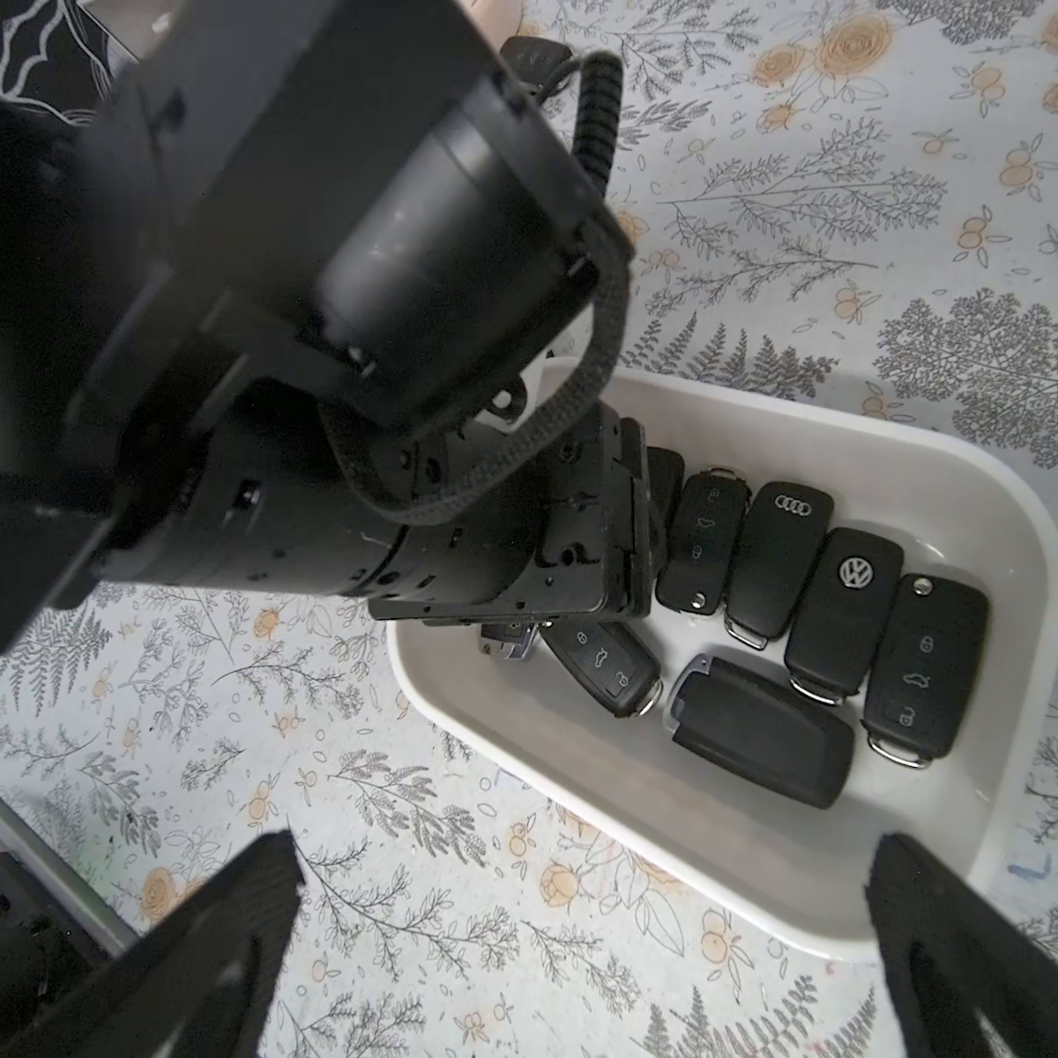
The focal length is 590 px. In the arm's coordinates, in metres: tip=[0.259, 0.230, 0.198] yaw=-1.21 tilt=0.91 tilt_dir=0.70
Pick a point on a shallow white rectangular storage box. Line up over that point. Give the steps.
Shallow white rectangular storage box: at (776, 857)
Spot straight below the gripper: (752, 816)
Offset right in the picture ≈ 0.010 m
Offset up in the picture ≈ -0.013 m
Picture right, in the arm's axes = (cos(yaw), sin(yaw)) = (cos(-1.21), sin(-1.21)) = (0.353, -0.936)
Picture up, in the arm's axes = (-sin(yaw), cos(yaw)) = (0.936, 0.353)
Move = offset right × picture right + offset up × picture up = 0.010 × (0.353, -0.936) + (-0.013) × (0.936, 0.353) = (-0.009, -0.014) m
New position = tip + move = (0.259, 0.230) + (-0.009, -0.014) = (0.250, 0.216) m
Distance to move = √((-0.009)² + (-0.014)²) = 0.017 m
Lined up before moving (within 0.02 m)? 0.017 < 0.02, so yes
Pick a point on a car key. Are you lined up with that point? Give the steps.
Car key: at (940, 614)
Spot straight below the gripper: (752, 816)
Offset right in the picture ≈ 0.081 m
Offset up in the picture ≈ 0.069 m
Picture right, in the arm's axes = (cos(yaw), sin(yaw)) = (cos(-1.21), sin(-1.21)) = (0.353, -0.936)
Picture up, in the arm's axes = (-sin(yaw), cos(yaw)) = (0.936, 0.353)
Move = offset right × picture right + offset up × picture up = 0.081 × (0.353, -0.936) + 0.069 × (0.936, 0.353) = (0.093, -0.051) m
New position = tip + move = (0.259, 0.230) + (0.093, -0.051) = (0.352, 0.179) m
Distance to move = √(0.093² + (-0.051)²) = 0.106 m
Lined up (within 0.02 m)? 0.106 ≥ 0.02, so no
